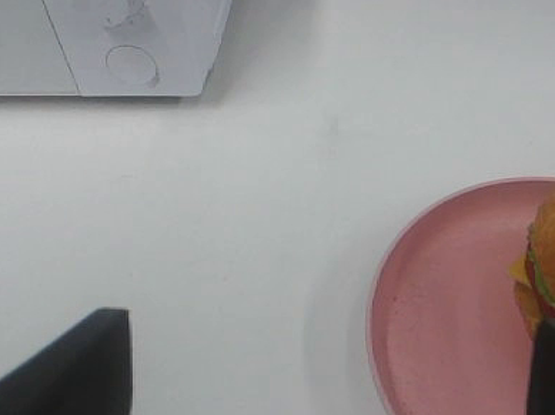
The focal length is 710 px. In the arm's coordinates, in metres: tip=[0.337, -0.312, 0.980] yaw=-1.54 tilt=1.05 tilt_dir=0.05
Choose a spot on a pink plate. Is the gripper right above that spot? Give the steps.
Pink plate: pixel (452, 345)
Going straight down, the gripper lands: below the picture
Gap right in the picture: about 0.058 m
Gap up in the picture: about 0.122 m
Picture right, in the arm's axes = (cos(yaw), sin(yaw)) = (cos(-1.54), sin(-1.54)) = (0.031, -1.000)
Picture up, in the arm's axes = (-sin(yaw), cos(yaw)) = (1.000, 0.031)
Move = gap right * picture right + gap up * picture up = 0.058 * (0.031, -1.000) + 0.122 * (1.000, 0.031) = (0.124, -0.054) m
New position = tip + move = (0.337, -0.312) + (0.124, -0.054) = (0.461, -0.366) m
Distance to move = sqrt(0.124^2 + (-0.054)^2) = 0.135 m
Lined up (within 0.02 m)? 0.135 >= 0.02, so no
